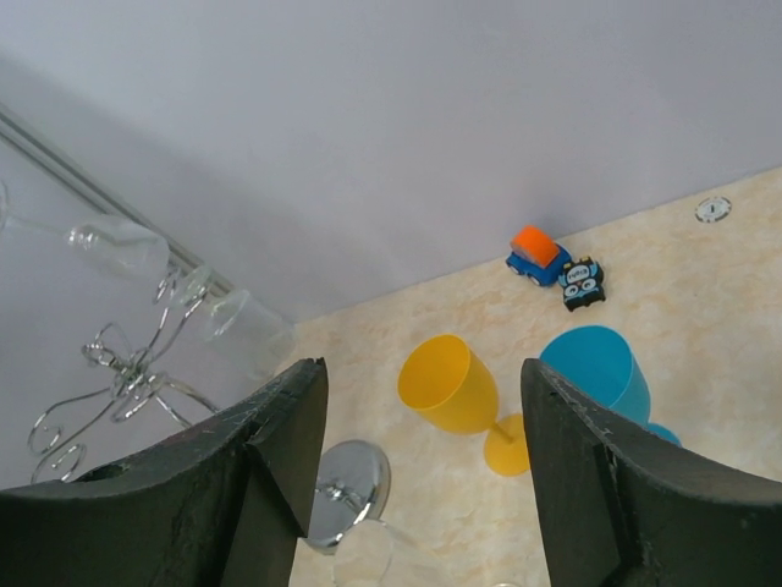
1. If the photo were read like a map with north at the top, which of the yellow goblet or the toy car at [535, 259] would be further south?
The yellow goblet.
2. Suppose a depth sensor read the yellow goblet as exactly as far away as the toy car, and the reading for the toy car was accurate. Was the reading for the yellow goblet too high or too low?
Too high.
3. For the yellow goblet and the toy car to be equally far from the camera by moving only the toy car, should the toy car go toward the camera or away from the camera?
Toward the camera.
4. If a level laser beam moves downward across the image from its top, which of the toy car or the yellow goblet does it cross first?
The toy car.
